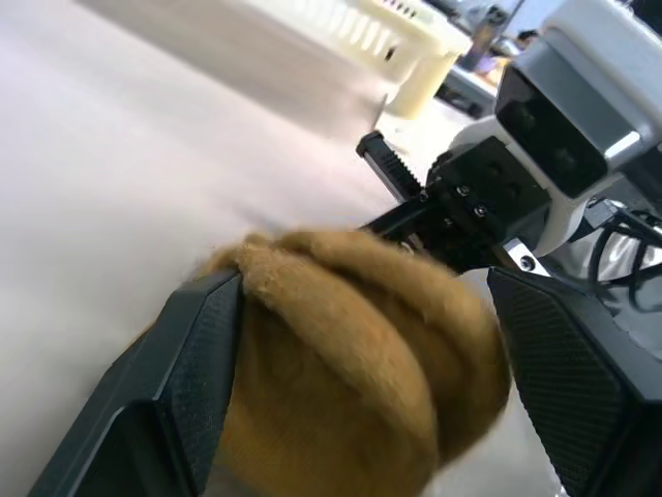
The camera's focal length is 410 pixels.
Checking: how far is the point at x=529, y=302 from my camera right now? 82 mm
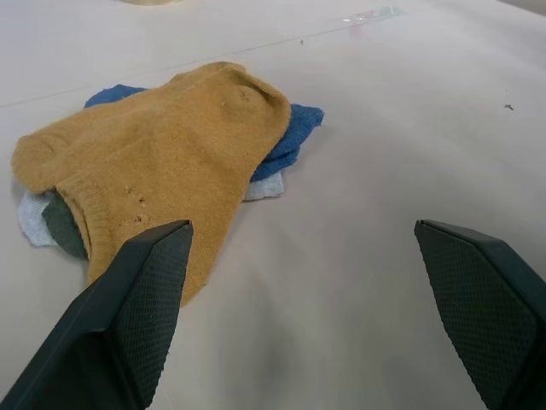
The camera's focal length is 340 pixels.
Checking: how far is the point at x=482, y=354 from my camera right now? 71 mm
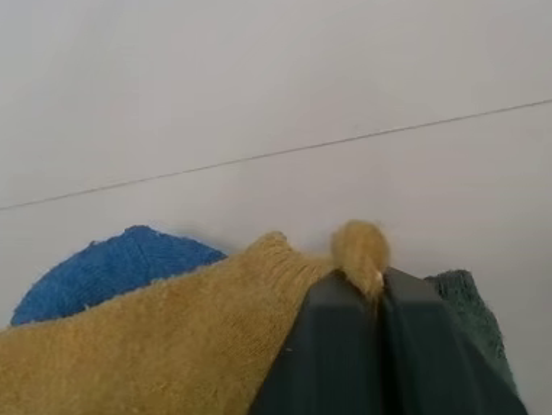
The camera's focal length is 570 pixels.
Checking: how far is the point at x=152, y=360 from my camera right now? 108 mm
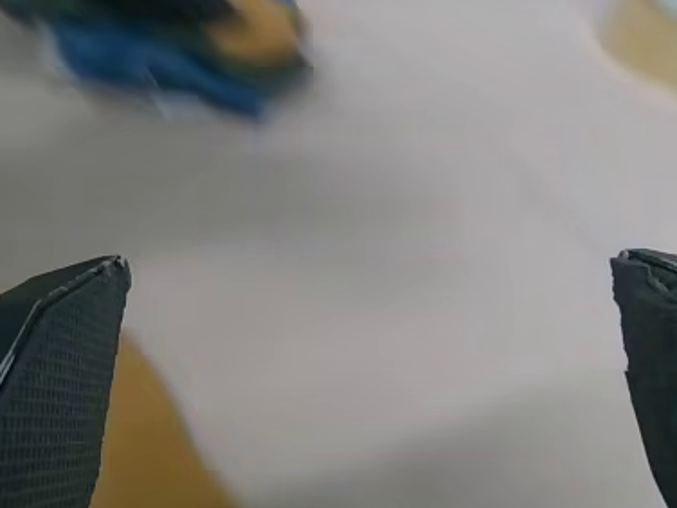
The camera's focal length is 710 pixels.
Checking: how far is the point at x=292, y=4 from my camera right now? 375 mm
